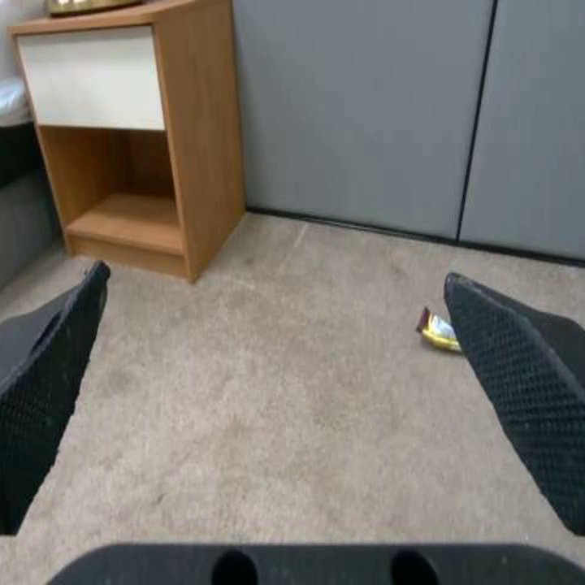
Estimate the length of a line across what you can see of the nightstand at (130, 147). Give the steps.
Real span ~ 48.9 cm
Endpoints: (45, 162), (239, 130)
Apparent span = sqrt((239 - 45)**2 + (162 - 130)**2) = 197 px
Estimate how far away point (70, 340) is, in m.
0.099
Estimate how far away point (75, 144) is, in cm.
103.7
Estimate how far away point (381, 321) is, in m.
0.763
